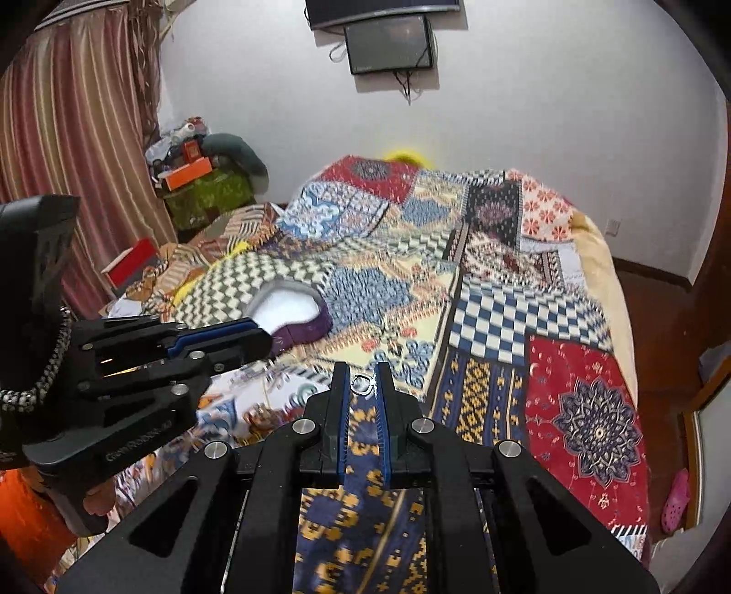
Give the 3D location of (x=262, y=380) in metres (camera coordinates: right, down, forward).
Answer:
(-0.087, 0.073, 0.245)

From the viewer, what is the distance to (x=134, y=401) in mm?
80

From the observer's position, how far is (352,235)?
56.0 cm

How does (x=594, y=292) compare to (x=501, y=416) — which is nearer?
(x=501, y=416)

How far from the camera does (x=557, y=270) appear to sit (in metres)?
0.428

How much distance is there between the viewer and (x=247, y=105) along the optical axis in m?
1.332

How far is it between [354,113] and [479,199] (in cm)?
98.8

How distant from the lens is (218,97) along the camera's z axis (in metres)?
1.327

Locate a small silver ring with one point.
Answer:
(362, 383)

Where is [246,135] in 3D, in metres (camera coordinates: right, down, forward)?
(-0.706, -1.066, 1.486)

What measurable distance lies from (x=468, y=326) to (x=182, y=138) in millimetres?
1818

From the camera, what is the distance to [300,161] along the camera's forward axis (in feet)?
4.973

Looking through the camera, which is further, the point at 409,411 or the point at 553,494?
the point at 409,411

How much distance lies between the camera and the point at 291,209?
0.590 meters

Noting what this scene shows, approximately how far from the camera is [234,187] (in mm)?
1560

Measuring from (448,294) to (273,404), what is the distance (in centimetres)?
20.6

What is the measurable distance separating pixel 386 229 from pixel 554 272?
35.2cm

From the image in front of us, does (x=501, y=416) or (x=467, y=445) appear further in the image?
(x=501, y=416)
